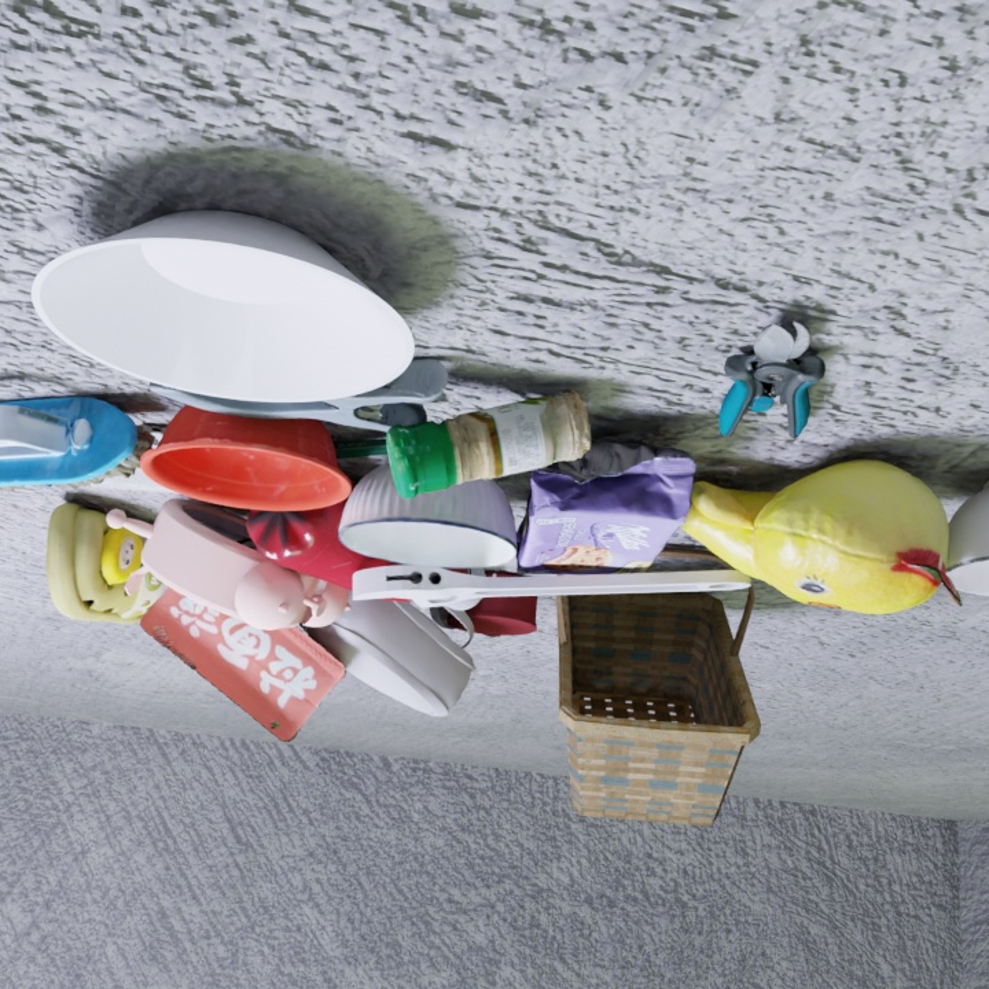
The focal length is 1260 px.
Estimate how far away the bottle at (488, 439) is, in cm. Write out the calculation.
Edges: (389, 464), (590, 424)
Physical size ≈ 11.4 cm
Size in pixels = sqrt((590 - 389)^2 + (464 - 424)^2) = 205 px
Distance from the camera = focal length * physical size / size in pixels = 1260 * 11.4 / 205 = 70.1 cm
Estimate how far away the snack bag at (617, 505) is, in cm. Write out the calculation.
Edges: (528, 503), (691, 503)
Physical size ≈ 10.6 cm
Size in pixels = 691 - 528 = 163 px
Distance from the camera = focal length * physical size / size in pixels = 1260 * 10.6 / 163 = 81.9 cm
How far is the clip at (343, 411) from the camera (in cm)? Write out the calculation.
Edges: (168, 398), (447, 368)
Physical size ≈ 15.9 cm
Size in pixels = sqrt((447 - 168)^2 + (398 - 368)^2) = 281 px
Distance from the camera = focal length * physical size / size in pixels = 1260 * 15.9 / 281 = 71.3 cm
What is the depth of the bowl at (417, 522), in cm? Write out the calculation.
Edges: (343, 507), (516, 532)
Physical size ≈ 11.6 cm
Size in pixels = sqrt((516 - 343)^2 + (532 - 507)^2) = 175 px
Distance from the camera = focal length * physical size / size in pixels = 1260 * 11.6 / 175 = 83.5 cm
